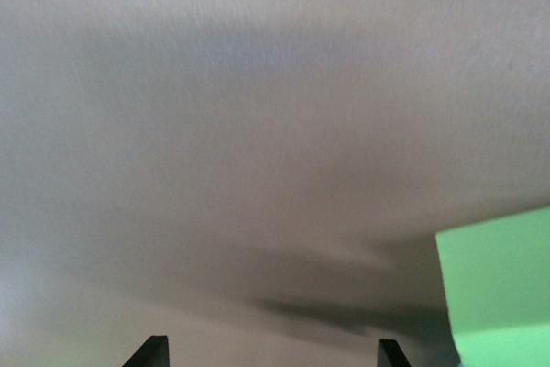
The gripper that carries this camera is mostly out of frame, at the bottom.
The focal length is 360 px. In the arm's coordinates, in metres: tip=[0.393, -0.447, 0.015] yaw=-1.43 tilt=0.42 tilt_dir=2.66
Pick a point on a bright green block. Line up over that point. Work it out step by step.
Bright green block: at (514, 271)
Going straight down, the gripper lands at: (286, 325)
Error right in the picture ≈ 0.084 m
Error up in the picture ≈ 0.065 m
Picture right, in the arm's axes = (cos(yaw), sin(yaw)) = (cos(-1.43), sin(-1.43)) = (0.140, -0.990)
Picture up, in the arm's axes = (-sin(yaw), cos(yaw)) = (0.990, 0.140)
Move = error right × picture right + error up × picture up = 0.084 × (0.140, -0.990) + 0.065 × (0.990, 0.140) = (0.076, -0.074) m
Target = tip + move = (0.393, -0.447) + (0.076, -0.074) = (0.469, -0.521) m
Distance to move = √(0.076² + (-0.074)²) = 0.106 m
Already lined up (within 0.02 m)? 0.106 ≥ 0.02, so no
